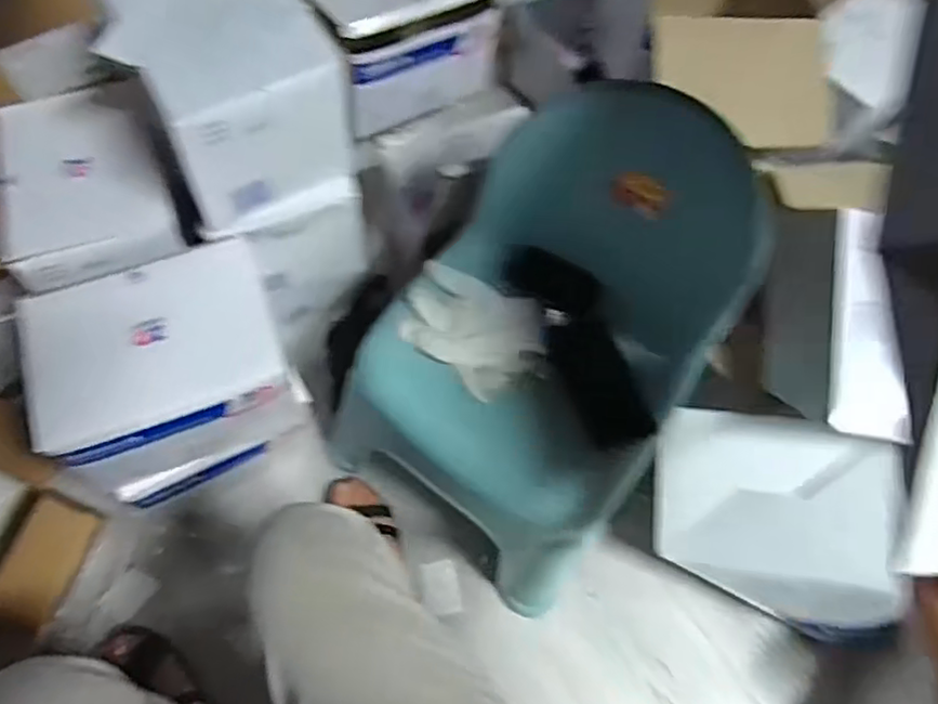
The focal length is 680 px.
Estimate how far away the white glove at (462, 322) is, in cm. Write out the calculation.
Endpoints: (403, 299), (544, 356)
True size ≈ 17.9 cm
Size in the image = √((544 - 403)² + (356 - 299)²) = 152 px
Distance = focal length × true size / size in the image = 680 × 17.9 / 152 = 80.1 cm
